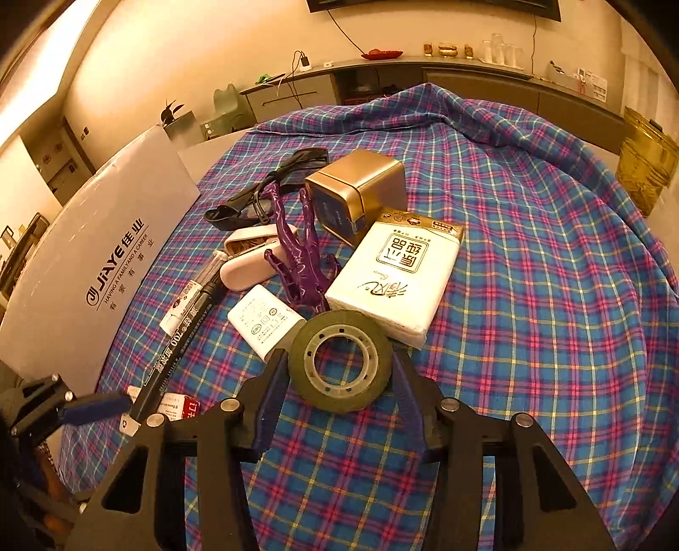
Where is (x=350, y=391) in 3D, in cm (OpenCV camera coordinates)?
(0.5, 4.5, 10.8)

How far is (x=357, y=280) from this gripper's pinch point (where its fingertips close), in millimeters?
41

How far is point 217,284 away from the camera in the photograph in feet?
0.582

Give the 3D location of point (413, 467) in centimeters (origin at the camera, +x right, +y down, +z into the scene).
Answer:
(3.3, 8.0, 9.4)

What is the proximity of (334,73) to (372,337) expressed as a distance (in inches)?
58.49

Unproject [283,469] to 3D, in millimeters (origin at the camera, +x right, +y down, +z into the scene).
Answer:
(-28, 90, 104)

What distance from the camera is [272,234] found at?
0.173m

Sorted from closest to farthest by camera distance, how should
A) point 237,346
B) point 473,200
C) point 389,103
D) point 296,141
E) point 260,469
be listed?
point 260,469 < point 237,346 < point 473,200 < point 389,103 < point 296,141

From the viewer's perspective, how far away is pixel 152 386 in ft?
0.389

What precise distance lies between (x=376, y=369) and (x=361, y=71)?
1749mm

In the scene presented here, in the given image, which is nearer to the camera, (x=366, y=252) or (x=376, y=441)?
(x=376, y=441)

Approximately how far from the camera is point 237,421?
0.068m

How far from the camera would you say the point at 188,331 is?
15.0cm

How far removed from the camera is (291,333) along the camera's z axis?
0.128 meters

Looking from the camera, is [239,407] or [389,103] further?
[389,103]

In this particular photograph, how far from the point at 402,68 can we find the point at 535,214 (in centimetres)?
154.8

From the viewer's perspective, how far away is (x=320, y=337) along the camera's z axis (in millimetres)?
117

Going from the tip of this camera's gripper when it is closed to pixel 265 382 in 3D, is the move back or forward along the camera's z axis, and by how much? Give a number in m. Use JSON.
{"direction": "back", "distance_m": 0.041}

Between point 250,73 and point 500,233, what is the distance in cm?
208.1

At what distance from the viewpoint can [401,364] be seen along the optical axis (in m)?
0.100

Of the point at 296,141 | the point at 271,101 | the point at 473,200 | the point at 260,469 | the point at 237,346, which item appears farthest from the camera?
the point at 271,101

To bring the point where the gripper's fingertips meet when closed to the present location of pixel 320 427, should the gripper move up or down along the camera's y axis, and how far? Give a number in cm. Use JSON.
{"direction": "down", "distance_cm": 3.2}

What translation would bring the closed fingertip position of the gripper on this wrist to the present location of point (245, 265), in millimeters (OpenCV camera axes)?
(-62, -51, 33)

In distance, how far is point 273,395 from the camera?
8.7 cm

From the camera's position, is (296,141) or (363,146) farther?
(296,141)

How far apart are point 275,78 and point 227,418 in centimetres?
179.6

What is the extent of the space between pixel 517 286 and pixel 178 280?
0.873ft
